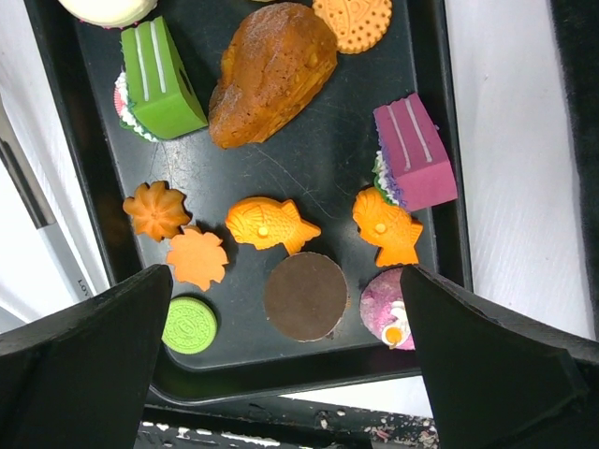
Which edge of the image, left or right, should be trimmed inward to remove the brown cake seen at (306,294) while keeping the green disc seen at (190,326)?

Right

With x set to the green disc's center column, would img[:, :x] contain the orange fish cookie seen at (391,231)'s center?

No

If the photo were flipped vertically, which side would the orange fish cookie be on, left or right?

Right

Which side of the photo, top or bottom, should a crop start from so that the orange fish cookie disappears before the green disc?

Top

